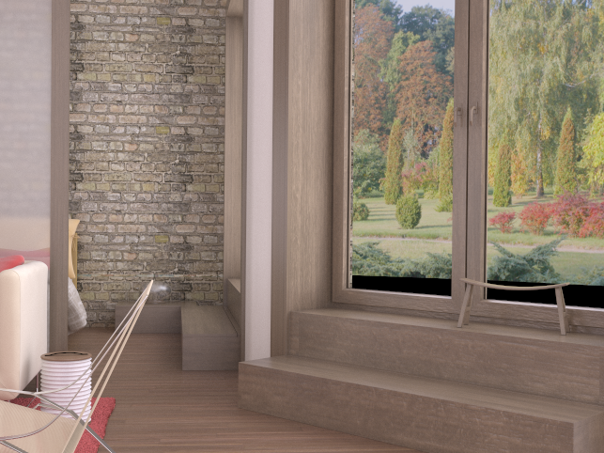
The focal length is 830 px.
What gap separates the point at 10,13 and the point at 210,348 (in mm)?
2407

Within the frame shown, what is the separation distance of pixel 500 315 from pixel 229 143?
3.62m

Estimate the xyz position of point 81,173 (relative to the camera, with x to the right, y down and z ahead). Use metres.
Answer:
(-2.01, -0.48, 7.48)

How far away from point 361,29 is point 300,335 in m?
1.78

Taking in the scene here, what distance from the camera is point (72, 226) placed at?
7336 millimetres

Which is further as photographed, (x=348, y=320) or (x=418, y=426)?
(x=348, y=320)

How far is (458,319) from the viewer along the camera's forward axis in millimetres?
4083

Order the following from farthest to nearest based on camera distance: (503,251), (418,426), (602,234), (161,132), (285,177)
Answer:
(161,132) → (285,177) → (503,251) → (602,234) → (418,426)

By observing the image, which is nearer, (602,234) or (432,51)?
(602,234)

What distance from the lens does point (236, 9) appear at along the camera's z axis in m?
7.00

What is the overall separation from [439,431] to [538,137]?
151cm

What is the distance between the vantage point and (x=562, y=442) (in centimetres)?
322

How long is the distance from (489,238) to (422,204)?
438 mm

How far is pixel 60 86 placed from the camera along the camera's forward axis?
4.70 metres

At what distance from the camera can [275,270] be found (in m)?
4.71

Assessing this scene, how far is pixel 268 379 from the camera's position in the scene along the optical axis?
13.9ft

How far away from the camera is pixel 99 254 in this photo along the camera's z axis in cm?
751

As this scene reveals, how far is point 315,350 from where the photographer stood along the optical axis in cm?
455

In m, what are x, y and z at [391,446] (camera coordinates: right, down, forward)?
(0.39, 0.97, 3.69)

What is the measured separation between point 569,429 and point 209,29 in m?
5.46

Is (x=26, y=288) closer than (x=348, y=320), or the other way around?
(x=26, y=288)

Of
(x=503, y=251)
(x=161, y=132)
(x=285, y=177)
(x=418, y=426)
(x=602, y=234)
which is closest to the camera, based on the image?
(x=418, y=426)

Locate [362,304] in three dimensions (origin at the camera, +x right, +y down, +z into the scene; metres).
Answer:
(0.34, 0.44, 4.78)
